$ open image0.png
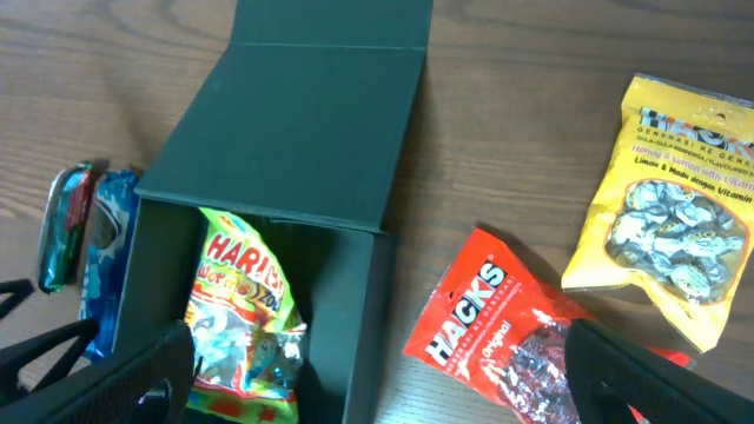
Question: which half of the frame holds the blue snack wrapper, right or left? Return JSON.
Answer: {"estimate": "left"}

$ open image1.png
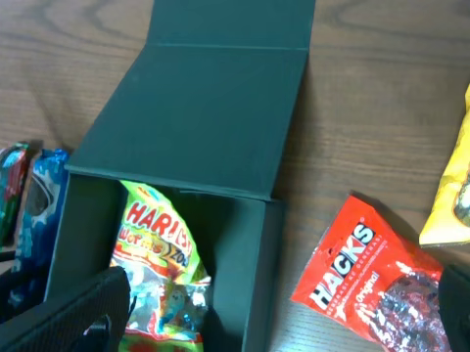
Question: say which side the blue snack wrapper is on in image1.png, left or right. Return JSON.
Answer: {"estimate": "left"}

